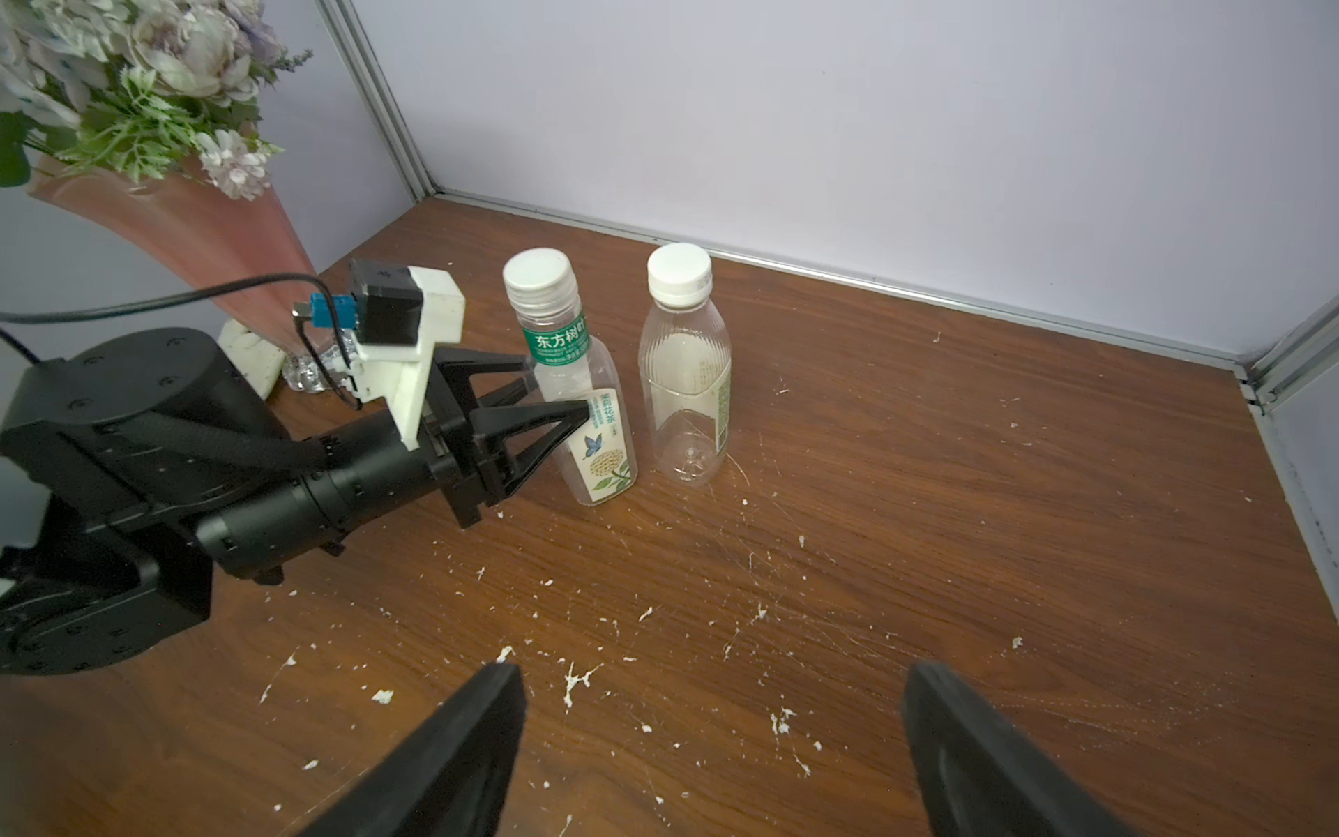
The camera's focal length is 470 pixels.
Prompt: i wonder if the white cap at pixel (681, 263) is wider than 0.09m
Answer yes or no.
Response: no

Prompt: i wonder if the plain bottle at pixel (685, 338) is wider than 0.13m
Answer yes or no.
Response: no

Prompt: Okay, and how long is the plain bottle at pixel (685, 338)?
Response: About 0.195m.

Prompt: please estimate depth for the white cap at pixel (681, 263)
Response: 0.301m from the camera.

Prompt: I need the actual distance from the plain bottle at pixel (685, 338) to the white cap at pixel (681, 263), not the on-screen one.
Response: About 0.045m.

